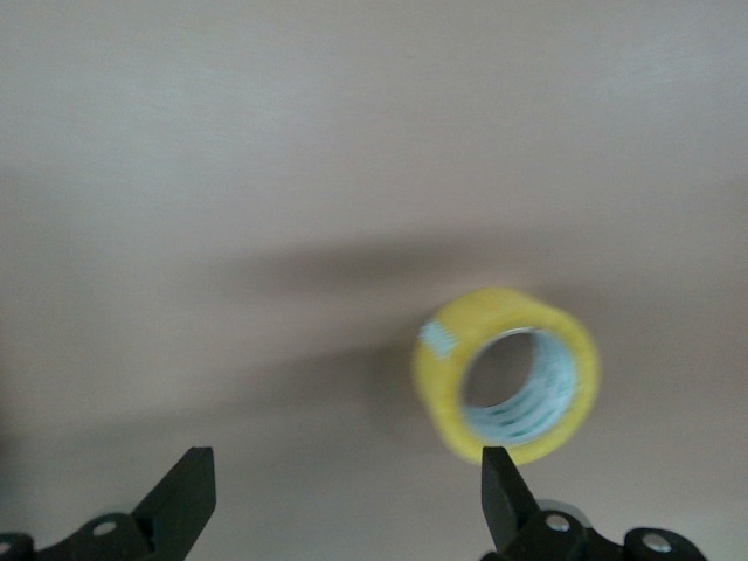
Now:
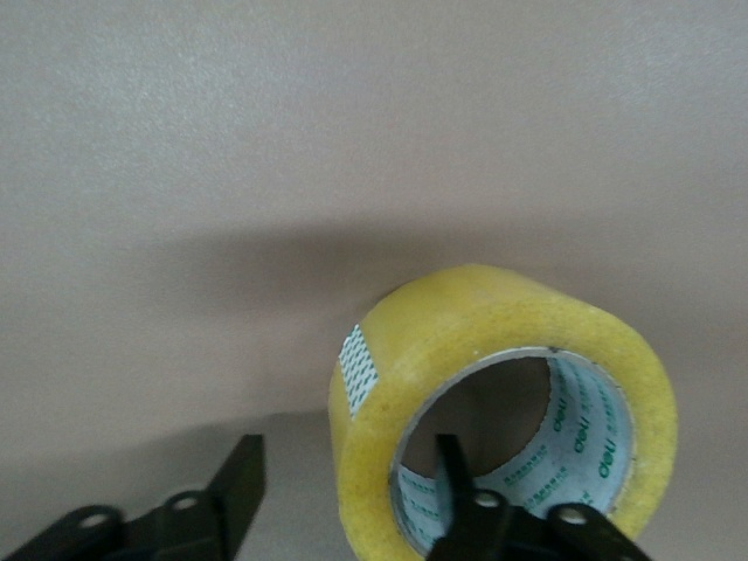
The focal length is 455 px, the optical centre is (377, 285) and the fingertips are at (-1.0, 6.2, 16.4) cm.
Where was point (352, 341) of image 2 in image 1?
[431, 324]
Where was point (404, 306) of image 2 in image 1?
[461, 308]
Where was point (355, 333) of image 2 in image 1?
[432, 323]
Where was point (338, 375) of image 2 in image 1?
[422, 345]
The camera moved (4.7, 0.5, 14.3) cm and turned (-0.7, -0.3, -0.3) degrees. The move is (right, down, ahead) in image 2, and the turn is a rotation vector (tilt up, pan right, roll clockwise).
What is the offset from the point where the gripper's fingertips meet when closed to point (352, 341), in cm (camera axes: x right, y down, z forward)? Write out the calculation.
Same point in image 1: (431, 324)
Lens distortion: small
Without the rotation = (431, 324) rotated by (0.7, 0.3, 0.3) degrees = (433, 319)
Shift in x = 433 − 352 = 81 px
Pixels from centre = 433 − 377 = 56 px
Depth = (focal length × move right − pixels from centre × move ahead) / shift = (455 × 4.7 − 56 × 14.3) / 81 = (2138.5 − 800.8) / 81 = 1337.7 / 81 = 16.5 cm
Right of the camera = (x − centre x) × depth / focal length = (352 − 377) × 16.5 / 455 = -0.9 cm
Down from the camera = (y − centre y) × depth / focal length = (341 − 285) × 16.5 / 455 = 2.0 cm
Offset = (right, down, depth) − fingertips = (-0.9, 2.0, 16.5) − (-1.0, 6.2, 16.4) = (0.1, -4.2, 0.1) cm
Between the fingers? no
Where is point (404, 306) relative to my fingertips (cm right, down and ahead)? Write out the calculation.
Same point in image 1: (461, 308)
Lens distortion: small
Without the rotation = (461, 308) rotated by (0.7, 0.3, 0.3) degrees = (463, 303)
Shift in x = 463 − 404 = 59 px
Pixels from centre = 463 − 377 = 86 px
Depth = (focal length × move right − pixels from centre × move ahead) / shift = (455 × 4.7 − 86 × 14.3) / 59 = (2138.5 − 1229.8) / 59 = 908.7 / 59 = 15.4 cm
Right of the camera = (x − centre x) × depth / focal length = (404 − 377) × 15.4 / 455 = 0.9 cm
Down from the camera = (y − centre y) × depth / focal length = (306 − 285) × 15.4 / 455 = 0.7 cm
Offset = (right, down, depth) − fingertips = (0.9, 0.7, 15.4) − (-1.0, 6.2, 16.4) = (1.9, -5.5, -1.0) cm
Between the fingers? no
